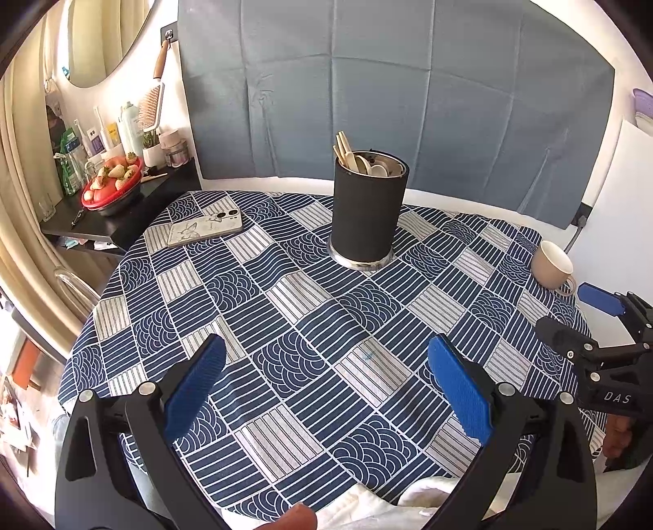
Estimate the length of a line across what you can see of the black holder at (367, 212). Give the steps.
Physical size ≈ 9.8 cm
Edges: (333, 203), (398, 216)
Size in pixels = √((398 − 333)² + (216 − 203)²) = 66 px
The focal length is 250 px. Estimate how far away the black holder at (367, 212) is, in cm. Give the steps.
Depth = focal length × physical size / size in pixels = 250 × 9.8 / 66 = 37.1 cm
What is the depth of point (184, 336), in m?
0.31
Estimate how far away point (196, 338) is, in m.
0.31
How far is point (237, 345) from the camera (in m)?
0.30
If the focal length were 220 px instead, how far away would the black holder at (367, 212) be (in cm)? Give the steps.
Depth = focal length × physical size / size in pixels = 220 × 9.8 / 66 = 32.7 cm
